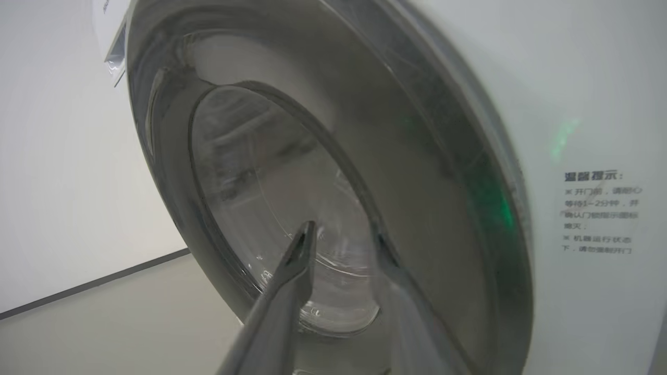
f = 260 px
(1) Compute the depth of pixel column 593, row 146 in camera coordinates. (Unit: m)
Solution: ~0.100 m
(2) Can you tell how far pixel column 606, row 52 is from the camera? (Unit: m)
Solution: ~0.088 m
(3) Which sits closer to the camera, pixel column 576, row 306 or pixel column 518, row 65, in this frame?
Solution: pixel column 518, row 65
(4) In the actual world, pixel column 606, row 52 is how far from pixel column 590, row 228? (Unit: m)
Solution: ~0.075 m
